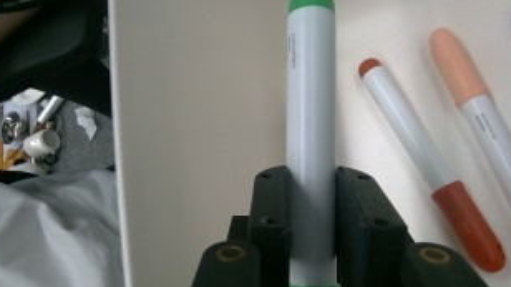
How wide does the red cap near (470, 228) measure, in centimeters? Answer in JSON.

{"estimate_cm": 1.3}

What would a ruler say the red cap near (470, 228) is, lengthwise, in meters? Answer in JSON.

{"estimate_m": 0.046}

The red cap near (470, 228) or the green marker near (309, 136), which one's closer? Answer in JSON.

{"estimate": "green marker"}

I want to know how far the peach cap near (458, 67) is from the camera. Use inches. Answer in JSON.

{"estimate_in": 7.6}

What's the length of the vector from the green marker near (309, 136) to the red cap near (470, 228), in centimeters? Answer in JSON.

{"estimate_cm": 13.1}

